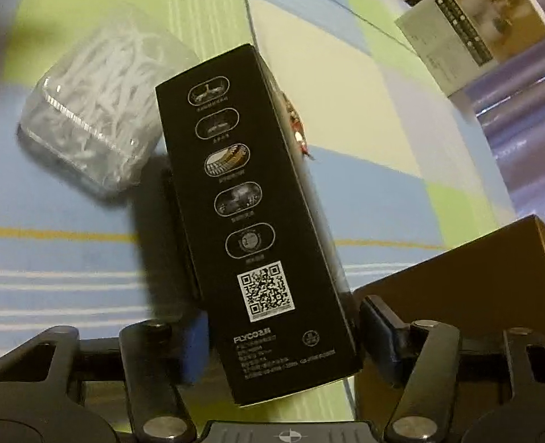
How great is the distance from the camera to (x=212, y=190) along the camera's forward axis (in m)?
0.126

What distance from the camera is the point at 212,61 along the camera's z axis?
0.137 m

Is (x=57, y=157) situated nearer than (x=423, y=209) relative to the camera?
Yes

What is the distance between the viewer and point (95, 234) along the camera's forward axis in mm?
151

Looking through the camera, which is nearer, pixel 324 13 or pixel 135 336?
pixel 135 336

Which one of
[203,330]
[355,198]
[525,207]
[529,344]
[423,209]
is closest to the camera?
[529,344]

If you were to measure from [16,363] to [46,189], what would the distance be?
0.086 meters

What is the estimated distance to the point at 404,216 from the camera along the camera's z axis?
31.8 cm

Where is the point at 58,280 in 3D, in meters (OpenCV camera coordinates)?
(-0.074, 0.021, 0.134)

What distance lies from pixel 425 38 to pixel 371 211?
0.390 m

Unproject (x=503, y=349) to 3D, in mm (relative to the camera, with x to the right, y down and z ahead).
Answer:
(50, 28, 80)

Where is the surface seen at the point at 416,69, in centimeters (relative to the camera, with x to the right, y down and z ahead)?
(18.9, -19.9, 51.6)

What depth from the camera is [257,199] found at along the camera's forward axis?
12.2 centimetres

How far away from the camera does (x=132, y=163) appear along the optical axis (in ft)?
0.528

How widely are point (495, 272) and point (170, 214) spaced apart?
159 mm

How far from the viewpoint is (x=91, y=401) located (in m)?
0.112

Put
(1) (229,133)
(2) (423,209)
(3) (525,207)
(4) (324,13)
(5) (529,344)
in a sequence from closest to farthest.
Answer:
1. (5) (529,344)
2. (1) (229,133)
3. (2) (423,209)
4. (4) (324,13)
5. (3) (525,207)

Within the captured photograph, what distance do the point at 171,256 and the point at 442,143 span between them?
385mm

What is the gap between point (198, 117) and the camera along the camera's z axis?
0.435 feet

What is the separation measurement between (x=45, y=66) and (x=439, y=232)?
0.319m

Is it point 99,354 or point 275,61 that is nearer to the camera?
point 99,354

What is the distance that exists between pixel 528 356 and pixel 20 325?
0.143m

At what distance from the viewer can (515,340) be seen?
80mm
